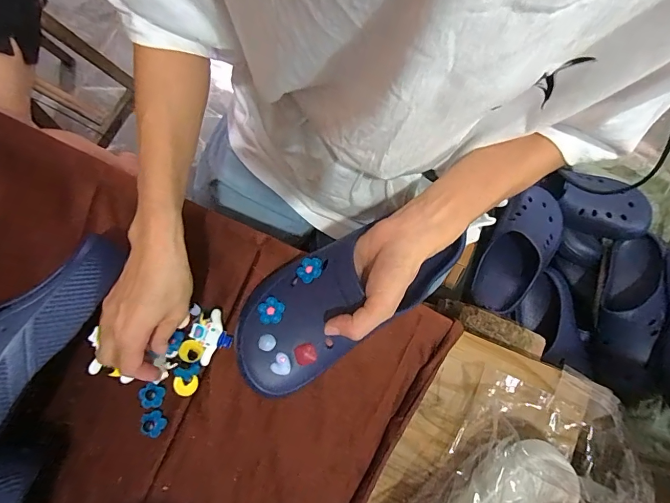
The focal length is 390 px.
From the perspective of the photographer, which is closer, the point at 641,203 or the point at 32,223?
the point at 32,223

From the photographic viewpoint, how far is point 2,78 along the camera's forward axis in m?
0.533

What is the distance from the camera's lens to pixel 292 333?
361 mm

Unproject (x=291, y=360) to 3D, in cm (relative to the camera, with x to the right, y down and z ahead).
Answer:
(-4.0, 10.0, 36.1)

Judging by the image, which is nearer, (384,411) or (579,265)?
(384,411)

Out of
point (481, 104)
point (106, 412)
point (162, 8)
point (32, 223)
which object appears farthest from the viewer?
point (32, 223)

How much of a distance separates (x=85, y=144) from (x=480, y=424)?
31.84 inches

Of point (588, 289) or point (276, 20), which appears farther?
point (588, 289)

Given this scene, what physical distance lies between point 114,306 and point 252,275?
5.43 inches

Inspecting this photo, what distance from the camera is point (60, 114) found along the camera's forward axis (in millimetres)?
1107

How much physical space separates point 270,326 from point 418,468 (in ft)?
0.715

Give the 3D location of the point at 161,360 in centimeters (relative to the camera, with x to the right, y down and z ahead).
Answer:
(-18.0, 11.3, 40.9)

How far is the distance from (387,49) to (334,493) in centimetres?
40.3

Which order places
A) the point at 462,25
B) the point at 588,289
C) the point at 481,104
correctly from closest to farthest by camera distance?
the point at 462,25
the point at 481,104
the point at 588,289

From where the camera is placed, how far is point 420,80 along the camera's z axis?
0.808 ft

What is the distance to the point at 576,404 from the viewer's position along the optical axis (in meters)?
0.405

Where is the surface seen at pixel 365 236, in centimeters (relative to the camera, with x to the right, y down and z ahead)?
(2.7, -1.4, 35.6)

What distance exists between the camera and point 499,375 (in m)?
0.412

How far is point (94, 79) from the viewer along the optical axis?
1.171 m

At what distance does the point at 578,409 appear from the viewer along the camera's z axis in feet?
1.325

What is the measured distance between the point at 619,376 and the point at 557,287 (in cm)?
18.5

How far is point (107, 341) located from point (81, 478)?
0.169 metres

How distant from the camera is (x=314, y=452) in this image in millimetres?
405
